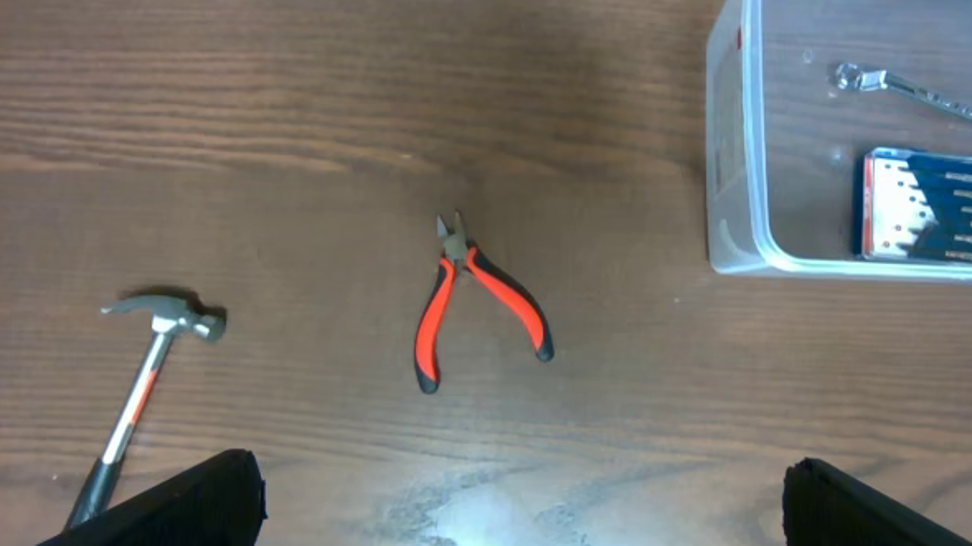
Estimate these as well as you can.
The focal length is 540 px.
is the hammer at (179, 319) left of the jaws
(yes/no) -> Yes.
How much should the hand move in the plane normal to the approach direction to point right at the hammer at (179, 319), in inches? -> Left: 8.1 in, down: 3.2 in.
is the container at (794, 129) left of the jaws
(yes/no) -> No.
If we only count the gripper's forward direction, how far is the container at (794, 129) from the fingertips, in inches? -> 11.4 in.
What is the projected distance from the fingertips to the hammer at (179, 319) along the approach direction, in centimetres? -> 20.6 cm.
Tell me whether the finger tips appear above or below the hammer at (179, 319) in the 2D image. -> Below.
